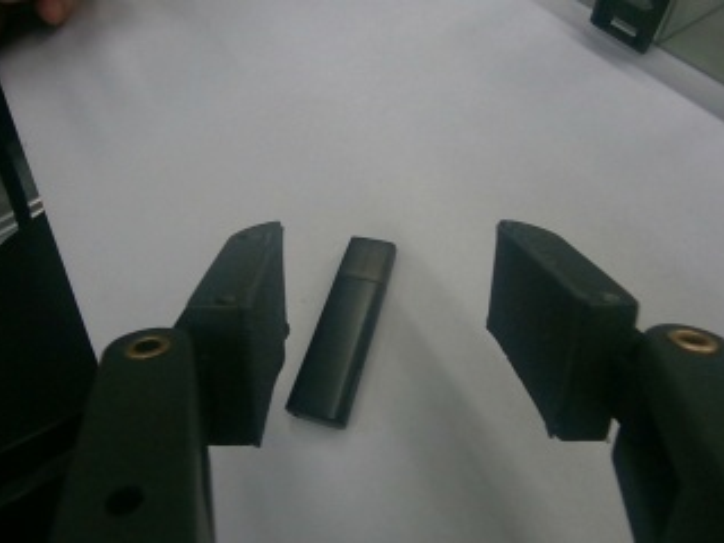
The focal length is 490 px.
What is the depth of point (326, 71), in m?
0.221
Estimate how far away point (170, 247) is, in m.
0.186
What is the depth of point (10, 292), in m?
0.271
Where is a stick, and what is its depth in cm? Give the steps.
Location: (345, 331)
Edge pixels: (315, 419), (370, 239)
Apparent size = √((370 - 315)² + (419 - 239)²) = 188 px
Actual size ≈ 6.0 cm
Depth = focal length × actual size / apparent size = 490 × 6.0 / 188 = 15.6 cm
